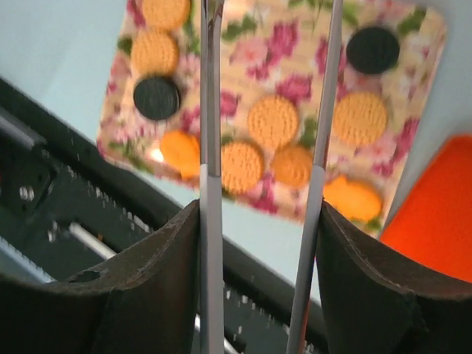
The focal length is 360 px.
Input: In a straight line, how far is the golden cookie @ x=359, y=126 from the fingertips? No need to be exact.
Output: 20 centimeters
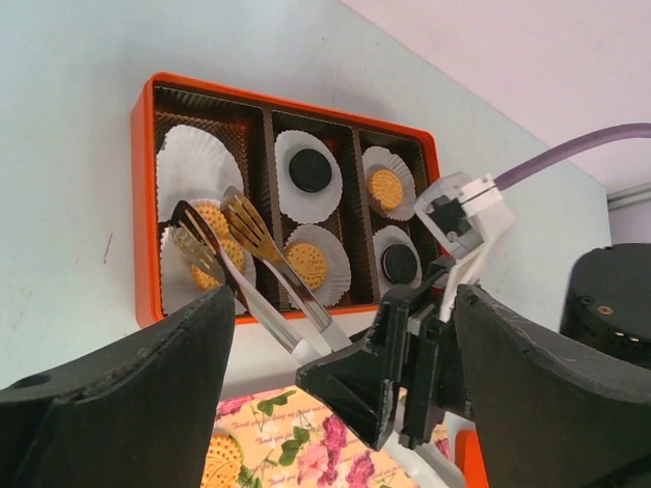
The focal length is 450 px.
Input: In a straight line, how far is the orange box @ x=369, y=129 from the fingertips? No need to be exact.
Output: 36 centimeters
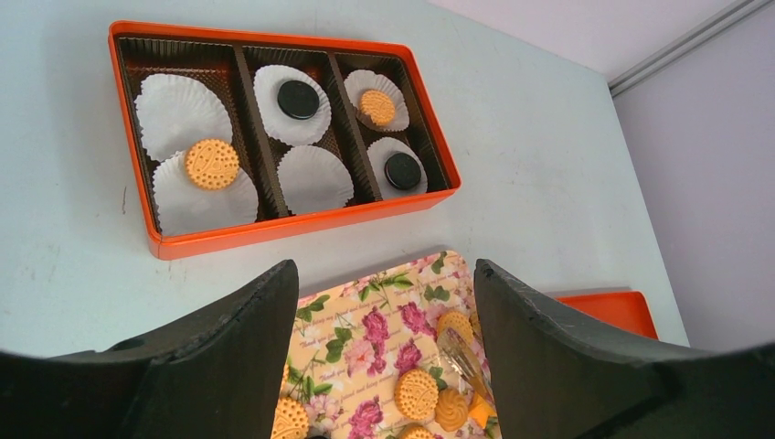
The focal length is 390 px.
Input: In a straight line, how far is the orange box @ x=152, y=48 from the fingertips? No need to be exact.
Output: 35 centimeters
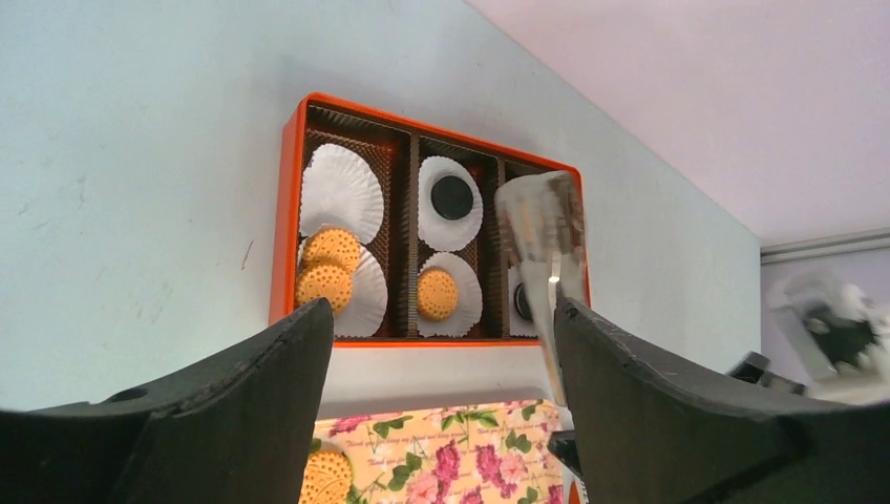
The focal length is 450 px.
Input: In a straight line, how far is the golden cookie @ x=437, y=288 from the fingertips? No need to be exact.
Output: 29 centimeters
